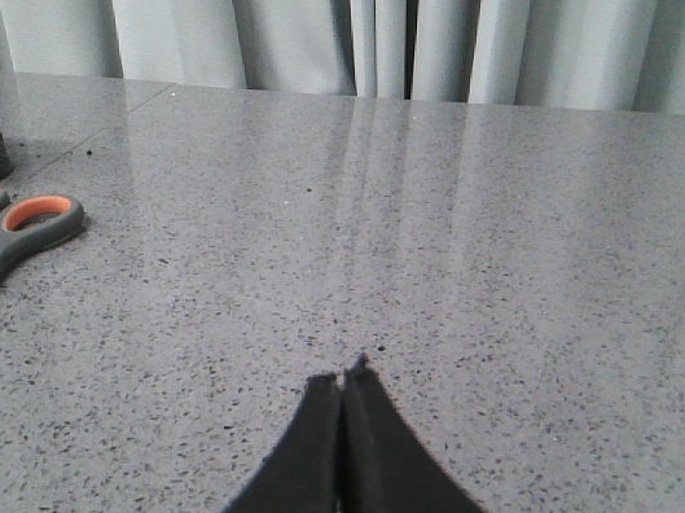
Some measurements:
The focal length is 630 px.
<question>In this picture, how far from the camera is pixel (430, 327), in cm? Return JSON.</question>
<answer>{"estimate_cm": 27.5}</answer>
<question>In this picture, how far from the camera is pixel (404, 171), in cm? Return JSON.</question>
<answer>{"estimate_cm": 44.9}</answer>
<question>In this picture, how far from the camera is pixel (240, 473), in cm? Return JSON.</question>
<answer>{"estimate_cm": 20.1}</answer>
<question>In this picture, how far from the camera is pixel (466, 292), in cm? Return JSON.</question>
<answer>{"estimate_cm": 30.2}</answer>
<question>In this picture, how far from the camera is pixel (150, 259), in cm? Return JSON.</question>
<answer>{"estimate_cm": 32.0}</answer>
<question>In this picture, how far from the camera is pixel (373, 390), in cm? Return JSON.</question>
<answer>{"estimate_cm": 10.3}</answer>
